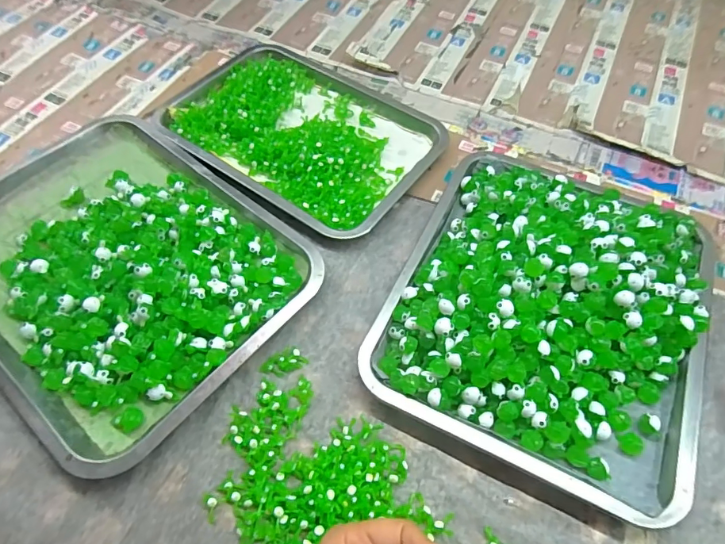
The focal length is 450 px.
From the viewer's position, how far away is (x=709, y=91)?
1.939ft

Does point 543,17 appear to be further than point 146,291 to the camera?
Yes

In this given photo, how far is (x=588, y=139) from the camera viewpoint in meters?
0.542

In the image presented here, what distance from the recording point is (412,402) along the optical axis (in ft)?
1.199

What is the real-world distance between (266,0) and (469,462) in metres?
0.700

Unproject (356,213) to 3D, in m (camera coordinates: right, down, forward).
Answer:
(-0.006, -0.060, 0.465)

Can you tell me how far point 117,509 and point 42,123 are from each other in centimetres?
46.8

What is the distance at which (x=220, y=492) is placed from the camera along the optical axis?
13.24 inches

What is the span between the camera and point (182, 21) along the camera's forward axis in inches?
26.28

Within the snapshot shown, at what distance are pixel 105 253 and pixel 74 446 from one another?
16.8cm

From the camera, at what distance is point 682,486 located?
326mm

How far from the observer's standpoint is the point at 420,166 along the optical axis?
1.640 feet

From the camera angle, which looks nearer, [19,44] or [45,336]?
[45,336]

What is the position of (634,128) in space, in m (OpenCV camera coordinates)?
(0.334, -0.177, 0.556)

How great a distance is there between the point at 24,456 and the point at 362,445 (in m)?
0.261

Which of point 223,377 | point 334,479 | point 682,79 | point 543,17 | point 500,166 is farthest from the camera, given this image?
point 543,17

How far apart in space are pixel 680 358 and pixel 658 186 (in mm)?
225

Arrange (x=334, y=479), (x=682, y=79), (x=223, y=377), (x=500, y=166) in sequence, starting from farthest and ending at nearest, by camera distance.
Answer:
(x=682, y=79), (x=500, y=166), (x=223, y=377), (x=334, y=479)

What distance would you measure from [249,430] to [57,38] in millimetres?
625

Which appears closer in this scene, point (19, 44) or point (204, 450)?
point (204, 450)

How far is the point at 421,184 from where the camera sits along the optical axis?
504 mm

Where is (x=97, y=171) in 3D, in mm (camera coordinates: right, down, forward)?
(-300, -113, 510)

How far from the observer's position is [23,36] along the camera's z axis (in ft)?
2.075
